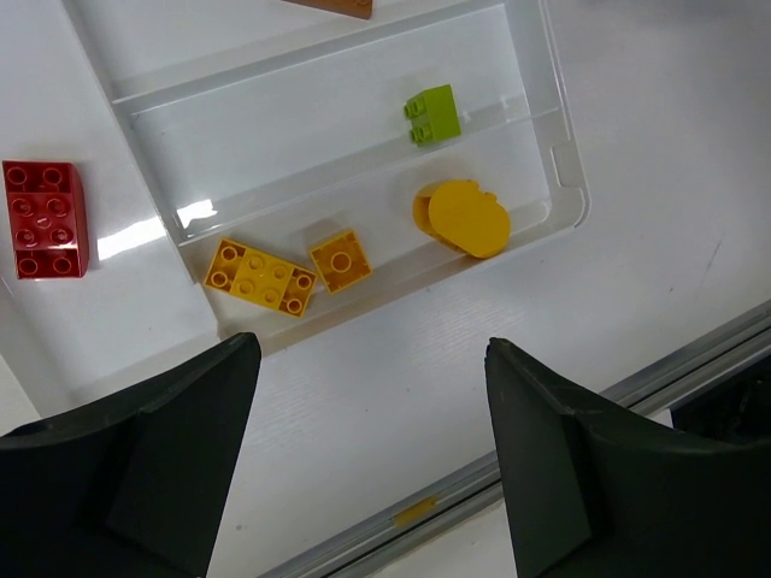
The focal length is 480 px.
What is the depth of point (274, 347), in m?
0.313
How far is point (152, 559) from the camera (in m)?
0.088
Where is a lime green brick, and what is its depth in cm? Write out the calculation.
Location: (431, 113)
Opposite edges: (425, 91), (438, 141)
Span in the image = √((438 − 425)² + (141 − 91)²) = 52 px
Real span ≈ 3.1 cm
Depth = focal length × real span ÷ span in the image = 480 × 3.1 ÷ 52 = 28.6 cm
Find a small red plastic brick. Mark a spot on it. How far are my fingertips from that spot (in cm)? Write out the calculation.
Where the fingertips would meet: at (366, 346), depth ≈ 14.9 cm
Small red plastic brick: at (43, 192), depth ≈ 25.4 cm
Forward = object depth − fingertip depth = 25.4 − 14.9 = 10.5 cm
Right of the fingertips ≈ -17.9 cm
Down from the fingertips ≈ -7.2 cm
Distance = √(forward² + right² + down²) = √(10.5² + (-17.9)² + (-7.2)²) = 22.0 cm
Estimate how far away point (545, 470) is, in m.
0.091
